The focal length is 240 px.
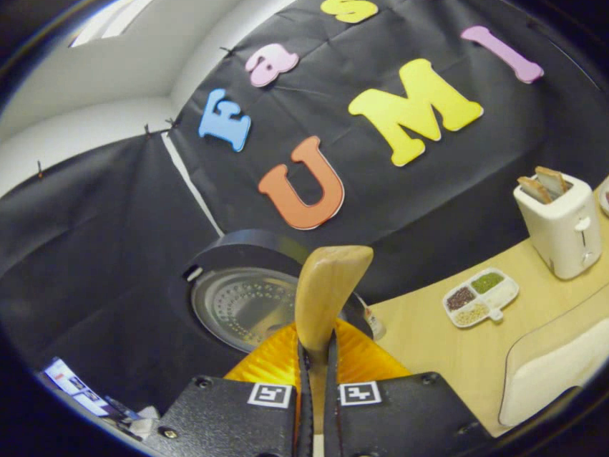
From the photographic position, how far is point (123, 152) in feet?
2.92

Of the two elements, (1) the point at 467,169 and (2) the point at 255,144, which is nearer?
(1) the point at 467,169

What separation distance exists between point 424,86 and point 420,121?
0.15 m

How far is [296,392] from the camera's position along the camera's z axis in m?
0.06

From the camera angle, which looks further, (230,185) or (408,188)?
(230,185)

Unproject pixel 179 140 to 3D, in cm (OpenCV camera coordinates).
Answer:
(-67.9, -53.4, 103.2)

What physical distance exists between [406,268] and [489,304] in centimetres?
35.8

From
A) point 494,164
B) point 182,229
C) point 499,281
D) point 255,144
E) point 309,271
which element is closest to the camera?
point 309,271

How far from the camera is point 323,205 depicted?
0.79 m

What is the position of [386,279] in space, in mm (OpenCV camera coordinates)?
(277, 199, 736)

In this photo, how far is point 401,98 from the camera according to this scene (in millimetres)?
569

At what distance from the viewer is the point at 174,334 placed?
739 mm

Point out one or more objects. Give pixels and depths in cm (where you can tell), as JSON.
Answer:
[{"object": "spoon handle", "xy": [317, 368], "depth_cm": 9.9}, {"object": "toaster", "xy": [559, 225]}]

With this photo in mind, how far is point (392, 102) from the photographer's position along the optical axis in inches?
23.14

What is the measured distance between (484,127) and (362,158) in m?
0.42

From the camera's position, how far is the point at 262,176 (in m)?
0.87

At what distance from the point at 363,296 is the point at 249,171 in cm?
70.3

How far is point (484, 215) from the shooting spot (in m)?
0.53
